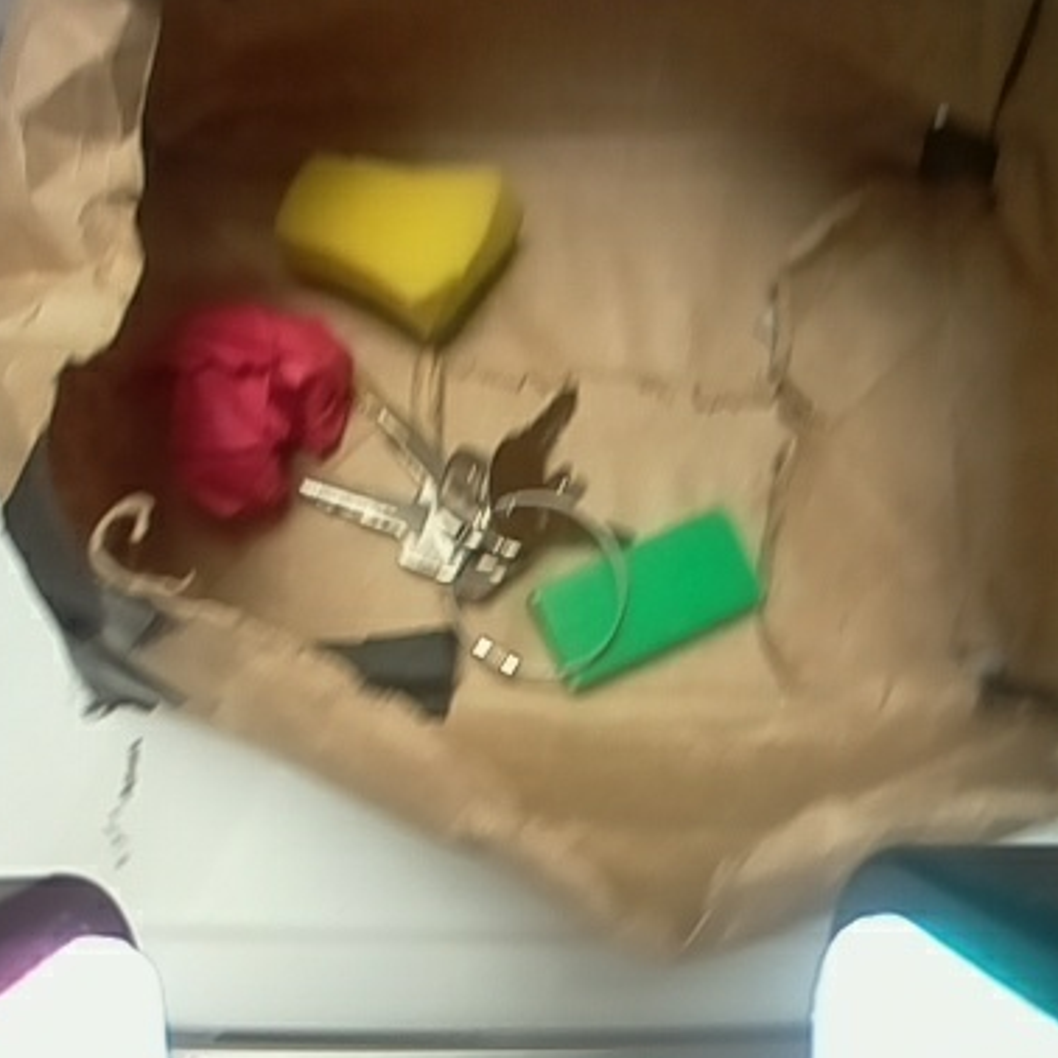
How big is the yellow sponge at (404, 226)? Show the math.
Real size ≈ 5.9 cm
Opposite edges: (300, 173), (494, 273)
Apparent size = √((494 - 300)² + (273 - 173)²) = 218 px
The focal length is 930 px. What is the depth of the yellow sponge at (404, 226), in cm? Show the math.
Depth = focal length × real size / apparent size = 930 × 5.9 / 218 = 25.2 cm
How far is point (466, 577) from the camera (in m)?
0.27
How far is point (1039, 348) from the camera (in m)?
0.24
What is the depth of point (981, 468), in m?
0.27
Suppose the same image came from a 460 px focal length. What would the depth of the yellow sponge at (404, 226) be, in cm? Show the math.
Depth = focal length × real size / apparent size = 460 × 5.9 / 218 = 12.4 cm
